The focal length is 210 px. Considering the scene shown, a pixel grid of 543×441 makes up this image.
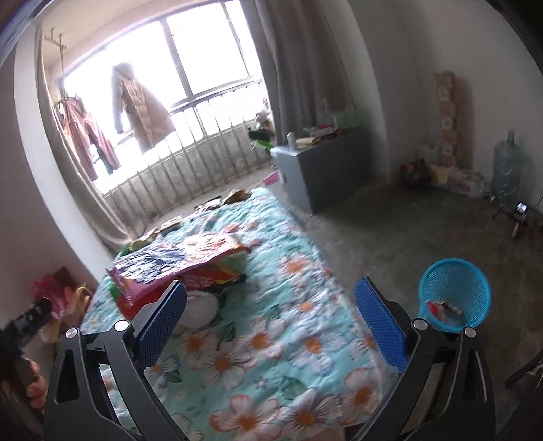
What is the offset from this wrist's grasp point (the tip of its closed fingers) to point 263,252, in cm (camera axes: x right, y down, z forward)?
(-1.1, 1.4, 23.8)

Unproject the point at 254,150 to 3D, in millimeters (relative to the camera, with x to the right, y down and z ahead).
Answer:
(-184, -887, 2431)

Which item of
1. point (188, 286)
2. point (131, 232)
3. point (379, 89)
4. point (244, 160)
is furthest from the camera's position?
point (244, 160)

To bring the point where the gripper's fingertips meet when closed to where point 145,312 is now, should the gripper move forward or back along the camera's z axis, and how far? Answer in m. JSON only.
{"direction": "back", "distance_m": 0.053}

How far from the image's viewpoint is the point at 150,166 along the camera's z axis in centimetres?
207.1

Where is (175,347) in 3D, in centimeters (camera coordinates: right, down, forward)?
(-13.3, 17.6, 23.9)

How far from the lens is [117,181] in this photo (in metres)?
1.980

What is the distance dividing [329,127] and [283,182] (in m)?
0.525

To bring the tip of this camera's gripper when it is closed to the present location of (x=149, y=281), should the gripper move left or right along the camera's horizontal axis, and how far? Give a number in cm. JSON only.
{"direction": "left", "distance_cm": 13.9}

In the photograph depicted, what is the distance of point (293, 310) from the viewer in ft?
0.824

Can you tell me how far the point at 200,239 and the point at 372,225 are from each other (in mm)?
995

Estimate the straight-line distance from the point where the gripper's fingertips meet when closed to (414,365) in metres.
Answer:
0.098

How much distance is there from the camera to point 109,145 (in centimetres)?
162.6

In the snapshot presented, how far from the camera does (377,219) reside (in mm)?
1083

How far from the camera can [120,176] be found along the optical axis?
1.974m

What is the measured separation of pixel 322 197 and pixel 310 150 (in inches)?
12.74

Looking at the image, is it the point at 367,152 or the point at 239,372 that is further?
the point at 367,152

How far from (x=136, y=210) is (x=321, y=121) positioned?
227.8cm

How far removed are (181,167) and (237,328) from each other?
2.339 metres

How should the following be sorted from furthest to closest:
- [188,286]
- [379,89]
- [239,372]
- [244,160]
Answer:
1. [244,160]
2. [379,89]
3. [188,286]
4. [239,372]

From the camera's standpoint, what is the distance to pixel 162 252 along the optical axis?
0.926 ft

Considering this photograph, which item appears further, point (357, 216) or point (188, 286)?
point (357, 216)

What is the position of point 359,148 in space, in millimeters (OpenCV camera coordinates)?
(631, -525, 1292)

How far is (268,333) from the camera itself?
231mm

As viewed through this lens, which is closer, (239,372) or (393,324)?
(393,324)

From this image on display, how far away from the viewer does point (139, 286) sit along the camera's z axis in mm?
199

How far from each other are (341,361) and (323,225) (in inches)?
41.81
